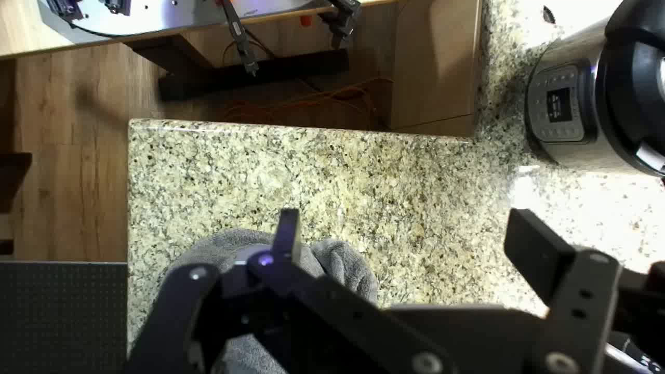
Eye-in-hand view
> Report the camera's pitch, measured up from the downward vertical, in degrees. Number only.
8
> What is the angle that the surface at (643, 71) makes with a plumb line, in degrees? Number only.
77
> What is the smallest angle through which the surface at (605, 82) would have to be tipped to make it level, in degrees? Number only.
90
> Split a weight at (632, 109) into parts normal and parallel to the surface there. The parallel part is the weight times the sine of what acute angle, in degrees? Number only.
78
